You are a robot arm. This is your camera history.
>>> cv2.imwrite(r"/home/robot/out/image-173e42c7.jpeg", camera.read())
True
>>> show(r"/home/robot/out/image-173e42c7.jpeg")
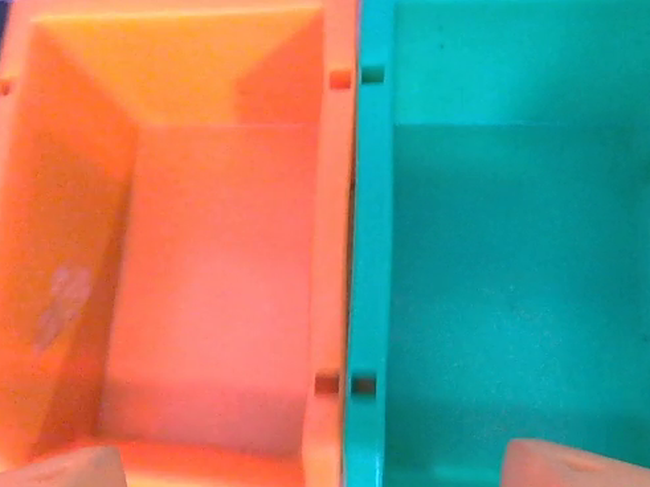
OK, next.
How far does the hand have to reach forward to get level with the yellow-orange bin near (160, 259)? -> about 14.2cm
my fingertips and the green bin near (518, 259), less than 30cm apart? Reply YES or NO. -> YES
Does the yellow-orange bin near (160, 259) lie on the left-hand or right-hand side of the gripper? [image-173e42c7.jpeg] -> left
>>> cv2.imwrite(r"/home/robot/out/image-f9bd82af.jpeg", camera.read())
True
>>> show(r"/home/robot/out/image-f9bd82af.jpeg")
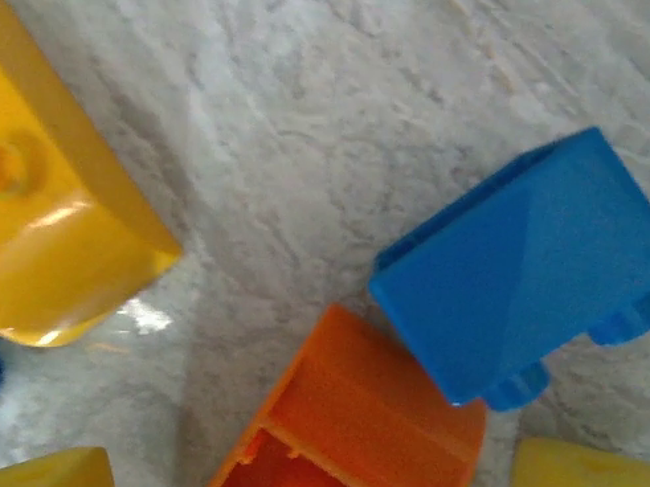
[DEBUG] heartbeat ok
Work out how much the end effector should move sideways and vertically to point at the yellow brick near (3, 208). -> 4.9cm left; 4.7cm up
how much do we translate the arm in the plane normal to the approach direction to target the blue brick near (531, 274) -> 2.5cm right; 4.6cm up
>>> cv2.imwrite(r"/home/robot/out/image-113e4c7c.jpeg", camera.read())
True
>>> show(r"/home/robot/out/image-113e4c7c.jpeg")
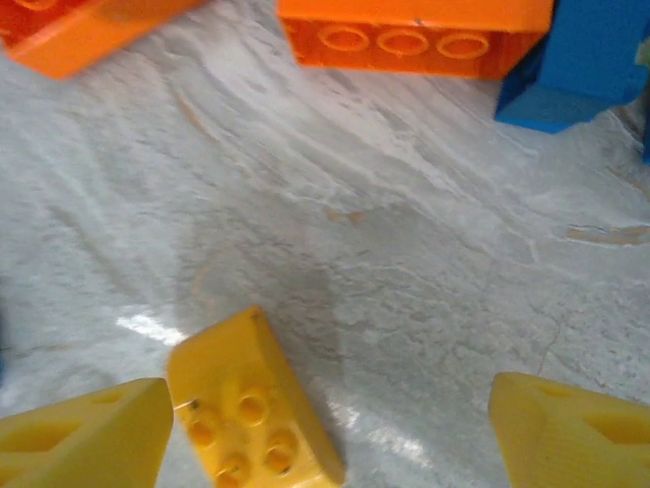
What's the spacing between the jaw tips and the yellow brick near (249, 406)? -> about 3.0cm
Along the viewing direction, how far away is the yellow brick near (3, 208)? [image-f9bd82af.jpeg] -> about 8.1cm
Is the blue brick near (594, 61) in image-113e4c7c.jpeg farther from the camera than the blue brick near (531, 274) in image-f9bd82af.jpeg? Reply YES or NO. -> YES
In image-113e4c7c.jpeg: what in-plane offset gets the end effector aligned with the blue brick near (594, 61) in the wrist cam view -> 5.9cm right; 7.1cm up
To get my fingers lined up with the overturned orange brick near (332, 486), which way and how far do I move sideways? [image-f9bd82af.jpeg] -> 0.3cm right
